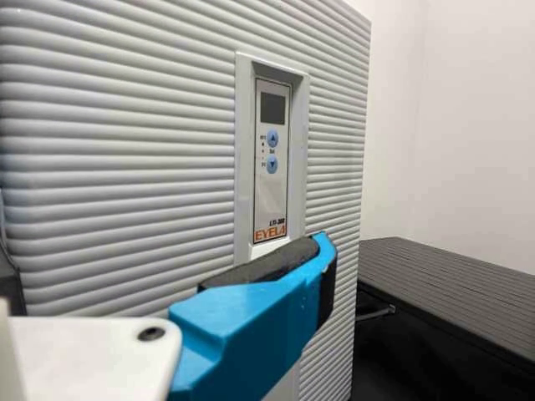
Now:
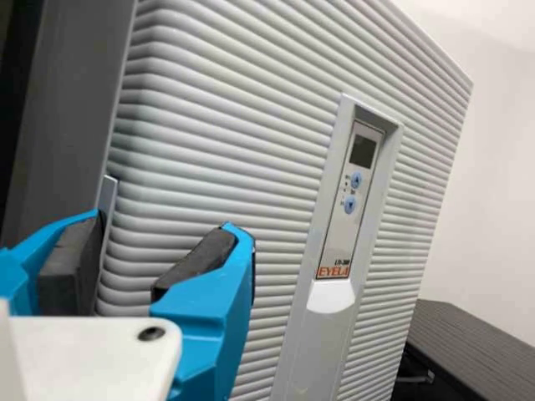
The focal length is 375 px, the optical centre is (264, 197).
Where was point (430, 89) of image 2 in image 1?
[328, 34]
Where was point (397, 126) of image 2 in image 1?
[302, 77]
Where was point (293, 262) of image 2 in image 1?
[225, 233]
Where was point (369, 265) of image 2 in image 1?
[305, 218]
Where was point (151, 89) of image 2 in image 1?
[12, 82]
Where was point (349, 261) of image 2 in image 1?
[284, 219]
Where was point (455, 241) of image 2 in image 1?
[394, 179]
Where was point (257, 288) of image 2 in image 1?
[192, 267]
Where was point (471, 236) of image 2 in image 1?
[407, 171]
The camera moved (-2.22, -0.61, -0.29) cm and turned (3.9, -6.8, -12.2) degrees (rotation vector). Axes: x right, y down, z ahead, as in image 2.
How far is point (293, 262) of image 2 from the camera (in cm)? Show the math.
In image 1: (225, 233)
Lens distortion: small
Without the rotation = (225, 233) rotated by (-3.9, 6.8, 12.2) degrees = (260, 254)
Parallax in x = 260 - 293 = -33 px
Pixels from centre = 260 - 264 = -4 px
Depth = (focal length * move right - pixels from centre * move ahead) / parallax = (375 * (-2.22) - (-4) * (-0.29)) / (-33) = (-832.5 - 1.16) / (-33) = -833.66 / (-33) = 25.3 cm
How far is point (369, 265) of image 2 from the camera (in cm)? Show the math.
In image 1: (305, 218)
Lens distortion: small
Without the rotation = (305, 218) rotated by (-3.9, 6.8, 12.2) degrees = (343, 257)
Parallax in x = 343 - 369 = -26 px
Pixels from centre = 343 - 264 = 79 px
Depth = (focal length * move right - pixels from centre * move ahead) / parallax = (375 * (-2.22) - 79 * (-0.29)) / (-26) = (-832.5 - (-22.91)) / (-26) = -809.59 / (-26) = 31.1 cm
